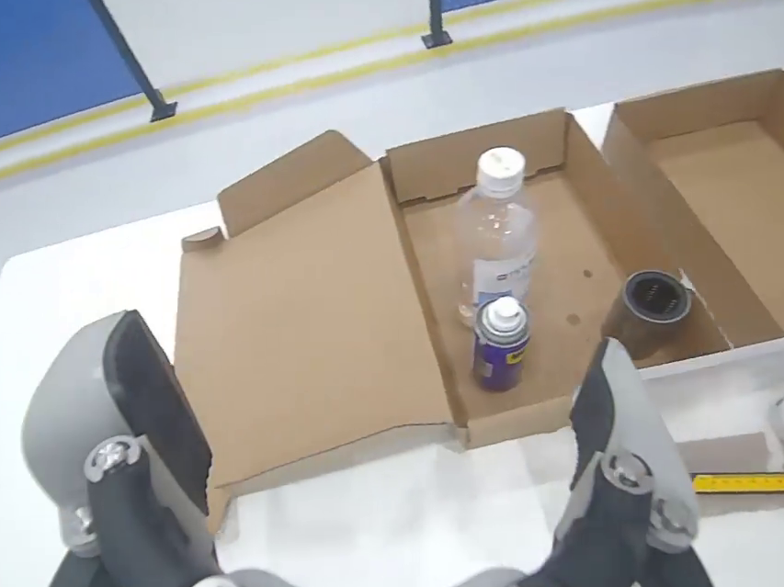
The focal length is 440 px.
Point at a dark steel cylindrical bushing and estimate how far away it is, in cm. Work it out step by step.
Pixel: (654, 302)
Edges: (618, 295), (676, 332)
Size in the image = √((676 - 618)² + (332 - 295)²) = 69 px
True size ≈ 5.1 cm
Depth = focal length · true size / size in the image = 440 · 5.1 / 69 = 32.5 cm
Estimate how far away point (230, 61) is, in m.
2.216
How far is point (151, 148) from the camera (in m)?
2.142
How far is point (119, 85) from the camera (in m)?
2.195
